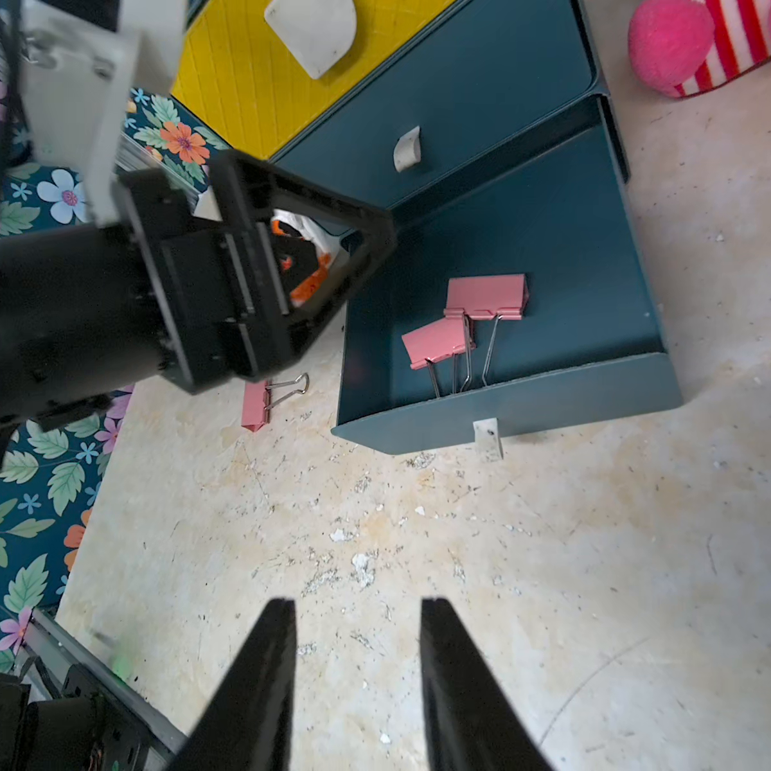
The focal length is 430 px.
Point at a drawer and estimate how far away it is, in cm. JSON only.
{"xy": [495, 65], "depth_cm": 21.3}
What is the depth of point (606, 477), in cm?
22.3
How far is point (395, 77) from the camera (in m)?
0.218
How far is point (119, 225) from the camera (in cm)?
13.8
